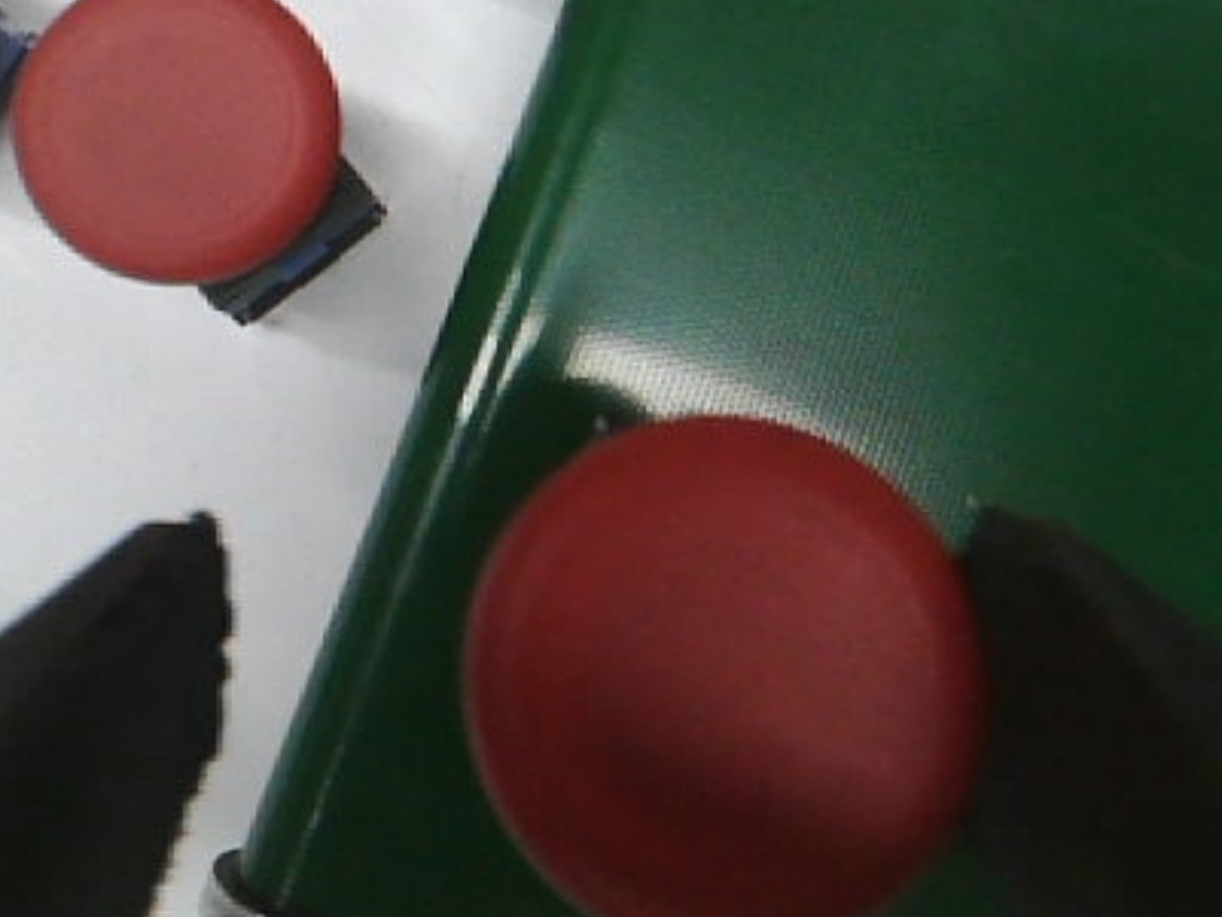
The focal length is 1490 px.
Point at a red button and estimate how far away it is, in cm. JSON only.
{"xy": [726, 683], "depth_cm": 10.4}
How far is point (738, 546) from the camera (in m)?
0.10
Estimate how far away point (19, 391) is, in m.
0.25
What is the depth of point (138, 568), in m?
0.11
